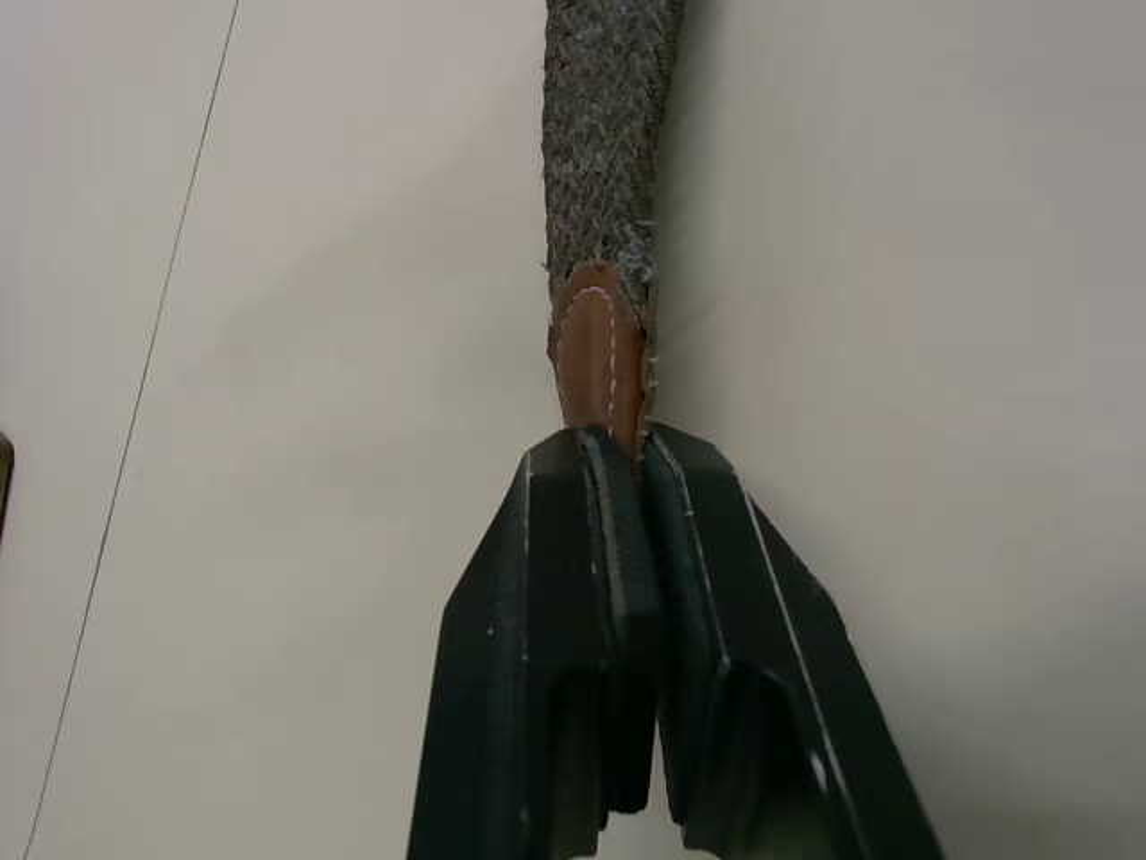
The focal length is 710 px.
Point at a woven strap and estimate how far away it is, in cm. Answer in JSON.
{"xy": [611, 49], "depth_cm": 10.5}
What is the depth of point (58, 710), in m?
0.21
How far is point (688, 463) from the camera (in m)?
0.08
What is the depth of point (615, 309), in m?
0.09
